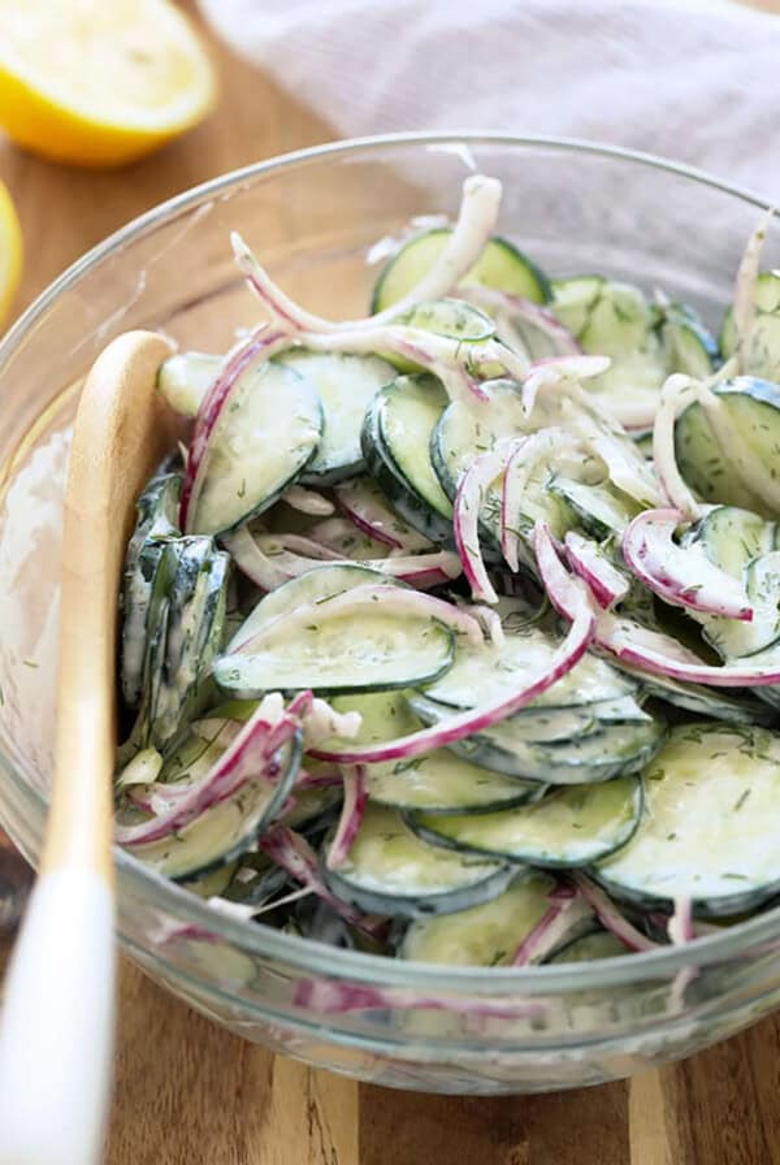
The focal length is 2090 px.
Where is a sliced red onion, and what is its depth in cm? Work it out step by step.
Location: (479, 713)
Endpoints: (323, 759), (590, 642)
Size in the image = sqrt((590 - 323)^2 + (759 - 642)^2) = 292 px
Physical size: about 5.2 cm
Depth = focal length * physical size / size in the image = 2090 * 5.2 / 292 = 37.2 cm
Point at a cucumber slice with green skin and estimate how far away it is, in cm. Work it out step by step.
Location: (553, 756)
Endpoints: (417, 714), (651, 756)
Size in the image = sqrt((651 - 417)^2 + (756 - 714)^2) = 238 px
Physical size: about 4.2 cm
Depth = focal length * physical size / size in the image = 2090 * 4.2 / 238 = 36.9 cm
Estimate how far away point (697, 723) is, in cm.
40.2
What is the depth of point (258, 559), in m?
0.42
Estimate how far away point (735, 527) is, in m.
0.43
